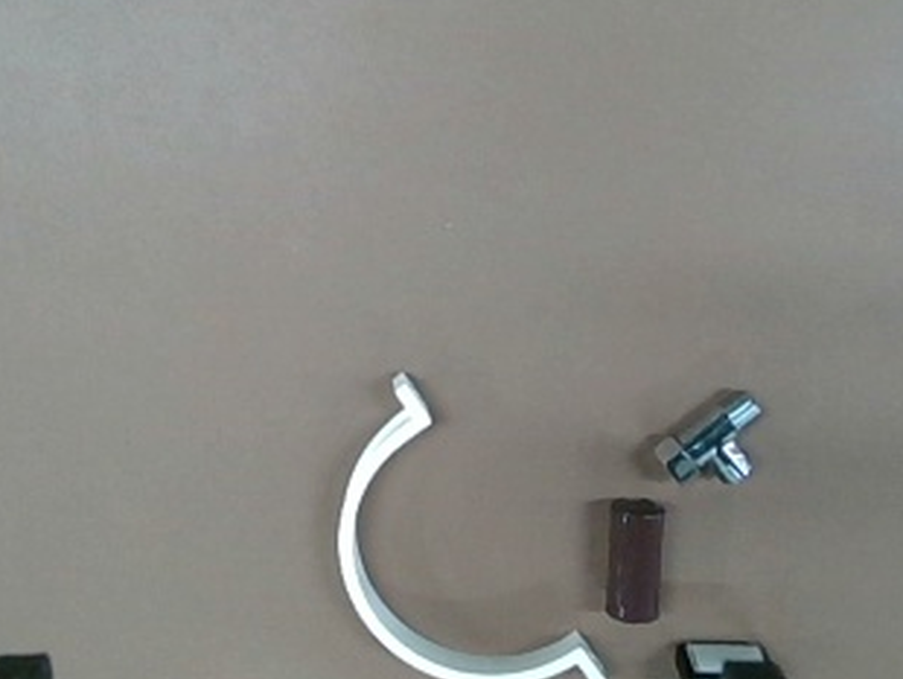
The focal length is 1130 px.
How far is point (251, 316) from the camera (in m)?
0.601
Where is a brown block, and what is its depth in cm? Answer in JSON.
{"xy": [630, 563], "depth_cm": 59.8}
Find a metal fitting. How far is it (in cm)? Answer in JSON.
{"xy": [709, 438], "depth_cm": 59.4}
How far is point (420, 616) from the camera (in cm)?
62.4
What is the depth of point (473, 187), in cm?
59.4
